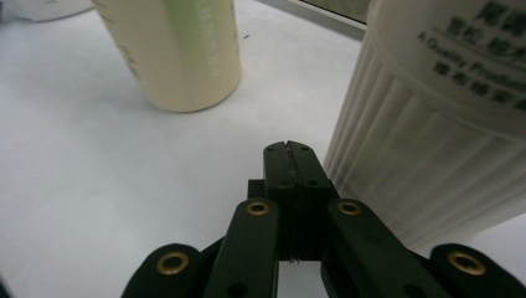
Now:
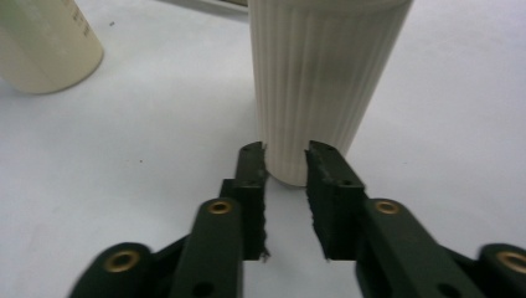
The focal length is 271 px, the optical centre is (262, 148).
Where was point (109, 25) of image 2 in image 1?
[244, 38]
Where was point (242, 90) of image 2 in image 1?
hidden
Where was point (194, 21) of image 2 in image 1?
[340, 48]
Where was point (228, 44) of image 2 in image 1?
hidden
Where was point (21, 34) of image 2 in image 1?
[187, 53]
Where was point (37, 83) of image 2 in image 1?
[177, 102]
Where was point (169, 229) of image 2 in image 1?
out of view
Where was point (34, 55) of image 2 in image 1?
[188, 75]
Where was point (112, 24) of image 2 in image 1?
[246, 36]
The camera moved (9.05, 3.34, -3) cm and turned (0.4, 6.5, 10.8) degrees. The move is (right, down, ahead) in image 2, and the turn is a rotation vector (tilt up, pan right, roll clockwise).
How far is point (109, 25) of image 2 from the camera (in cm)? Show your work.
In image 1: (244, 38)
Lens distortion: small
Corrected for the turn = (244, 38) rotated by (-0.4, -6.5, -10.8) degrees = (192, 47)
Disparity in x = 192 - 109 = 83 px
Pixels from centre = 192 - 262 = -70 px
Depth = (focal length * move right - pixels from centre * move ahead) / disparity = (271 * 9.05 - (-70) * (-3)) / 83 = (2452.55 - 210) / 83 = 2242.55 / 83 = 27.0 cm
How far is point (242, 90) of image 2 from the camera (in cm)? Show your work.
In image 1: hidden, so can't triangulate
Depth ~ 21.3 cm
